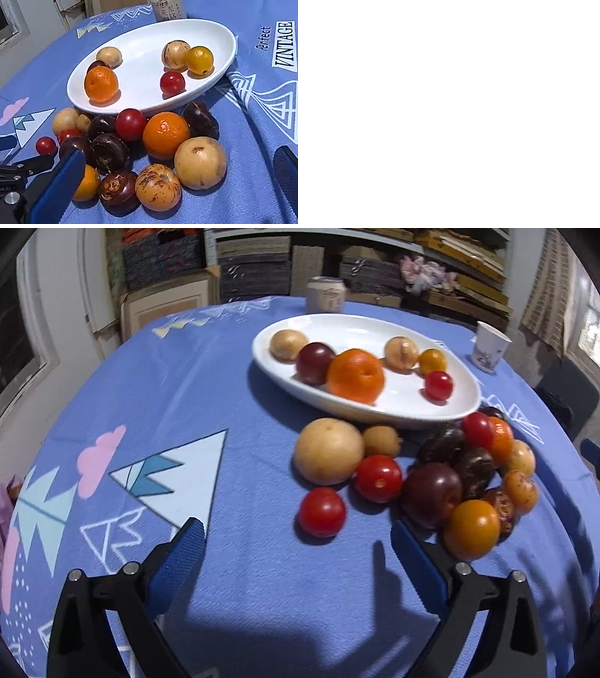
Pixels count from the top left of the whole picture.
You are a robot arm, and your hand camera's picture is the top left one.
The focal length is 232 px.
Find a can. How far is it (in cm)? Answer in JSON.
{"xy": [165, 2], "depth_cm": 42.7}
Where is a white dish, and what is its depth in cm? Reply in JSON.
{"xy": [216, 60], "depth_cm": 32.2}
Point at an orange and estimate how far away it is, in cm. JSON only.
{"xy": [101, 84], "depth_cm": 28.3}
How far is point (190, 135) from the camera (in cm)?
21.2
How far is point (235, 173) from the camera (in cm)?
18.7
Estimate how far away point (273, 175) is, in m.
0.175
